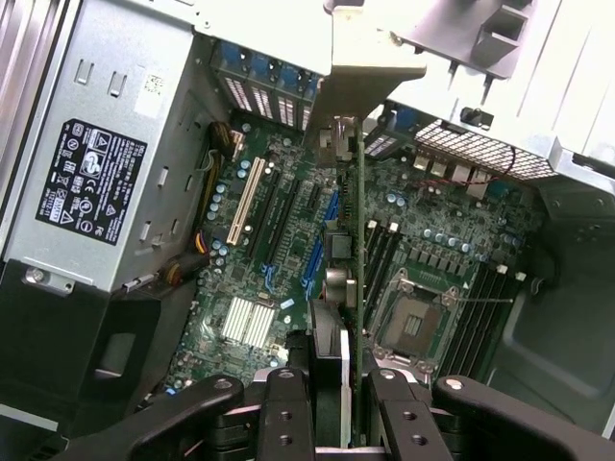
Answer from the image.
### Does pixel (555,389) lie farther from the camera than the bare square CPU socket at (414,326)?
No

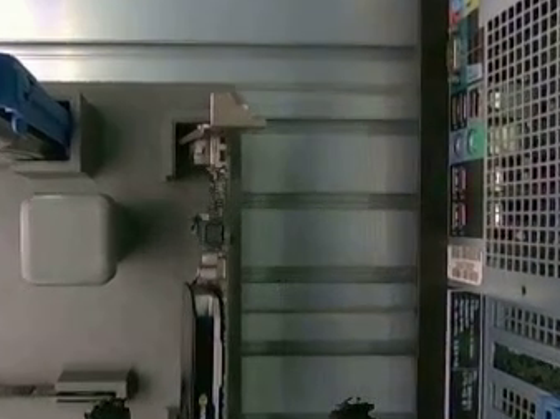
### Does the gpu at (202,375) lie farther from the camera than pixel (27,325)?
No

